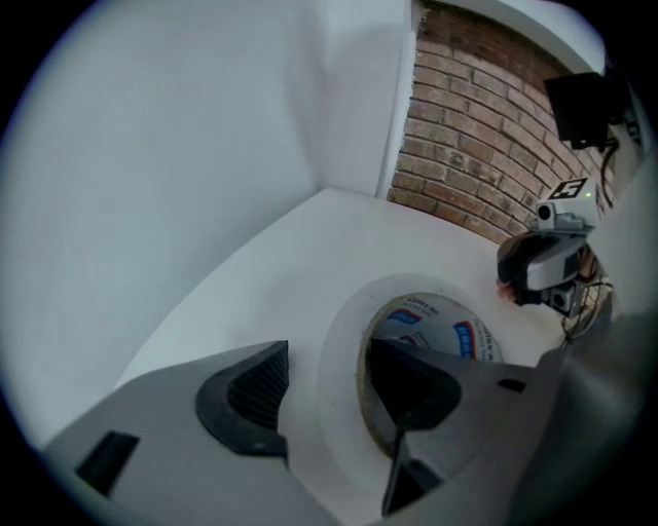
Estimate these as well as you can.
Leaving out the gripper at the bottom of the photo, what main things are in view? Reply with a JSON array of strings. ["roll of tape", "white table", "white wall", "brick wall", "handheld device with a black-and-white marker"]
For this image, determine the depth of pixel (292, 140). roughly 232 millimetres
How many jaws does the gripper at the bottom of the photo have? Two jaws
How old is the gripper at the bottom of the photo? I can't tell the gripper's age from the photo.
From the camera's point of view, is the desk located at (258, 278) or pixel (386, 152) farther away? pixel (386, 152)
